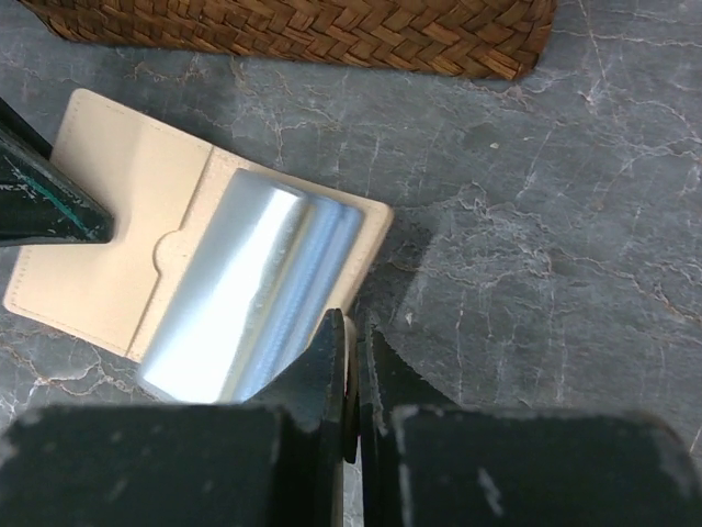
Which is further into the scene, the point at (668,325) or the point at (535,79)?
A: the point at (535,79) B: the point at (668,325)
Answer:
A
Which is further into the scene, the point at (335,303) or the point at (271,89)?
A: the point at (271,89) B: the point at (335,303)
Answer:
A
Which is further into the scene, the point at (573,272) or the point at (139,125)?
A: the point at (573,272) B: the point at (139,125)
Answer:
B
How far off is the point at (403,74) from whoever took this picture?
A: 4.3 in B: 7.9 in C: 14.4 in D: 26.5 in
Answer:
B
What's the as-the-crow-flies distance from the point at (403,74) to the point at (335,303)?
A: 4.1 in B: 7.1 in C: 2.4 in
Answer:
A
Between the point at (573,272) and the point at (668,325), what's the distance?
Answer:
1.4 in
